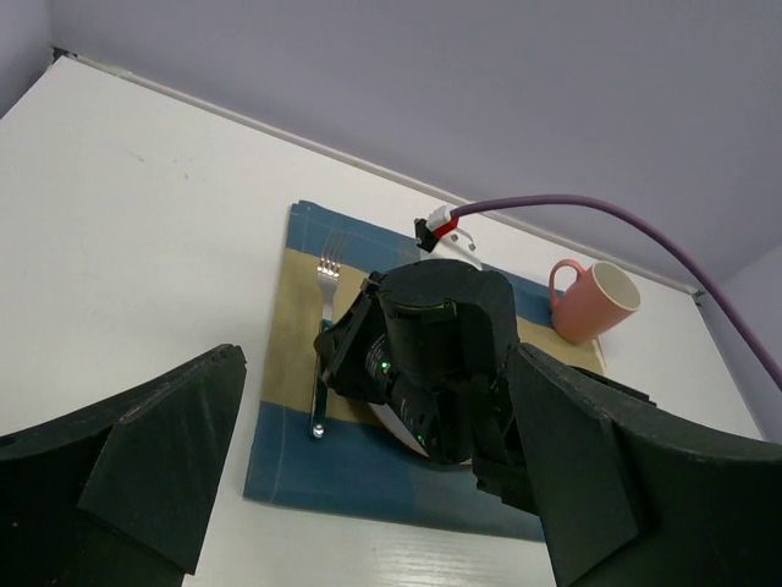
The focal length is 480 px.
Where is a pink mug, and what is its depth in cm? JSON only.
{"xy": [604, 296], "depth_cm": 60.2}
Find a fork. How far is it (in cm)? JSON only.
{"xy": [330, 265], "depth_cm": 55.6}
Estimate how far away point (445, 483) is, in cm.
46.0
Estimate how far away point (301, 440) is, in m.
0.42
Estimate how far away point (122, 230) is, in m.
0.47
